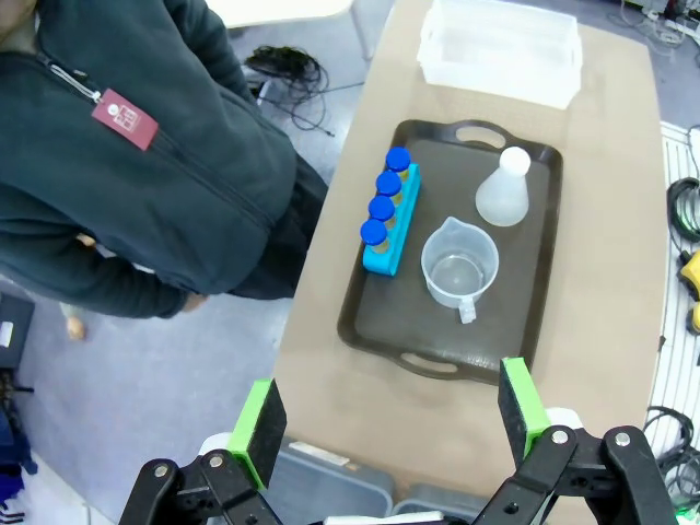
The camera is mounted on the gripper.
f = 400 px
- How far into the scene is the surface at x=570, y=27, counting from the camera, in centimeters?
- Approx. 58.4 centimeters
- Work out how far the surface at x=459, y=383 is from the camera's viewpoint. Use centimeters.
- Approx. 54.9 centimeters
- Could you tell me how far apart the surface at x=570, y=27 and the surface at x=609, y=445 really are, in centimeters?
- Approx. 80.0 centimeters
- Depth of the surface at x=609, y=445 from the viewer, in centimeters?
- Approx. 7.9 centimeters
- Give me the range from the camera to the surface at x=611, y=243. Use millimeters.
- Approx. 546 millimeters
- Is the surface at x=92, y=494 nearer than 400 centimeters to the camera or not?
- Yes
